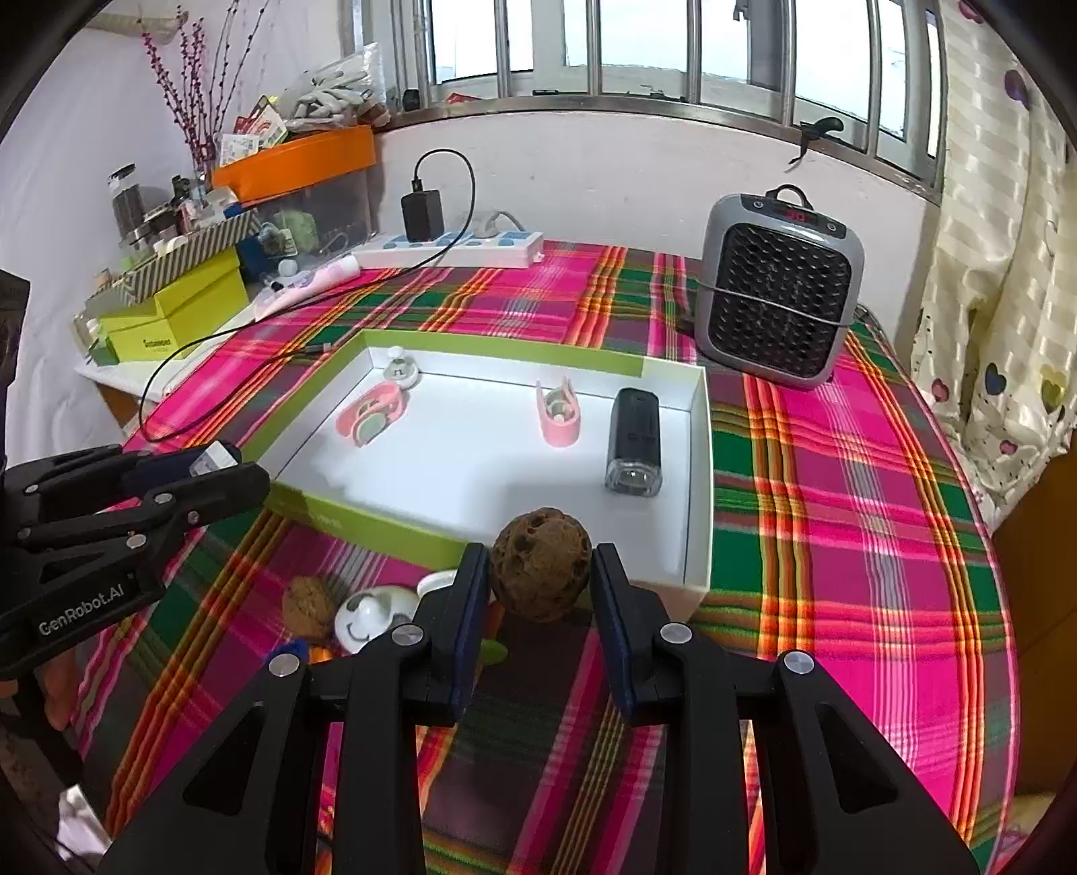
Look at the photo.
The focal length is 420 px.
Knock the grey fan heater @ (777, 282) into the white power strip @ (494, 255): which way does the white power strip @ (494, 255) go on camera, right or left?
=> left
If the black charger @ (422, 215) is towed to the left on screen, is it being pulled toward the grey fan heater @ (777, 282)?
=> no
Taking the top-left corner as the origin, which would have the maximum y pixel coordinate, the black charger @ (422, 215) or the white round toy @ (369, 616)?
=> the white round toy
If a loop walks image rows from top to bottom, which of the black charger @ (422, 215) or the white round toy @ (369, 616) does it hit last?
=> the white round toy
